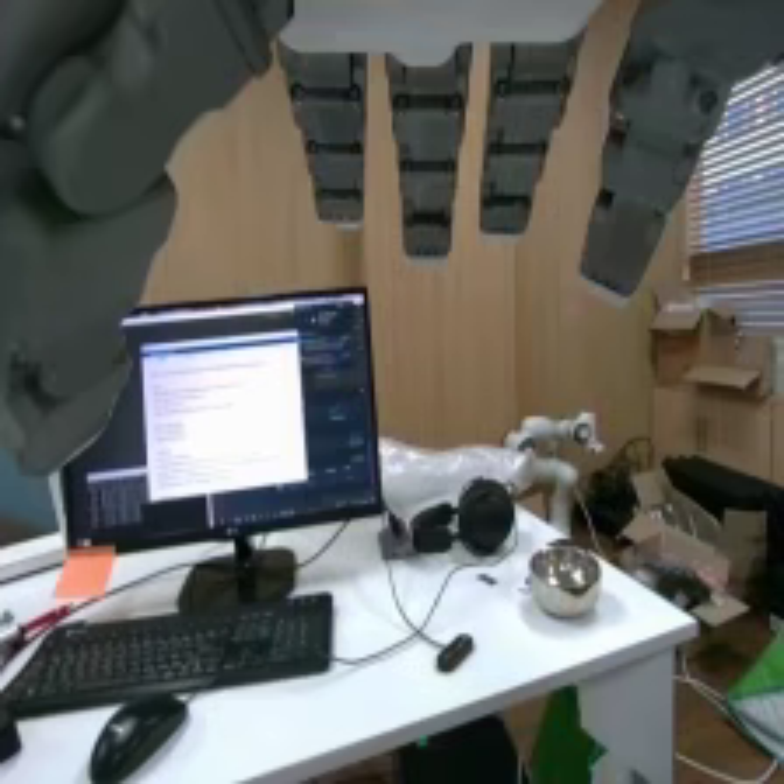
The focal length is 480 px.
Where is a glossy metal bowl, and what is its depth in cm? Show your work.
Location: (565, 579)
Edge pixels: (530, 579), (600, 579)
Span in the image = 600 - 530 = 70 px
Actual span ≈ 10.9 cm
Depth = focal length × actual span / span in the image = 480 × 10.9 / 70 = 74.7 cm
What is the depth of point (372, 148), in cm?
244.3
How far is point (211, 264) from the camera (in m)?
2.427
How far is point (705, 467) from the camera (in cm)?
234.0
